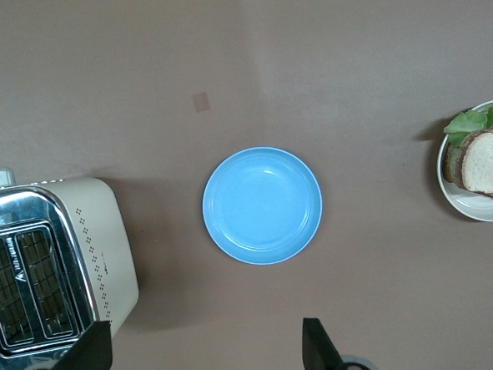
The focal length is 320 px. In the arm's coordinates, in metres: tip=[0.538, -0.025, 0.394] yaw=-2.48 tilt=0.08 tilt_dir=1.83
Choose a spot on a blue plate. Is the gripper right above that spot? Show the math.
Blue plate: pixel (263, 194)
Where the gripper would land: (230, 204)
Offset right in the picture ≈ 0.056 m
Offset up in the picture ≈ 0.016 m
Picture right, in the arm's axes = (cos(yaw), sin(yaw)) = (cos(-2.48), sin(-2.48)) = (-0.789, -0.614)
Picture up, in the arm's axes = (-sin(yaw), cos(yaw)) = (0.614, -0.789)
Move = offset right × picture right + offset up × picture up = 0.056 × (-0.789, -0.614) + 0.016 × (0.614, -0.789) = (-0.034, -0.047) m
Target = tip + move = (0.538, -0.025) + (-0.034, -0.047) = (0.504, -0.072) m
Distance to move = √((-0.034)² + (-0.047)²) = 0.058 m
Lined up (within 0.02 m)? 0.058 ≥ 0.02, so no
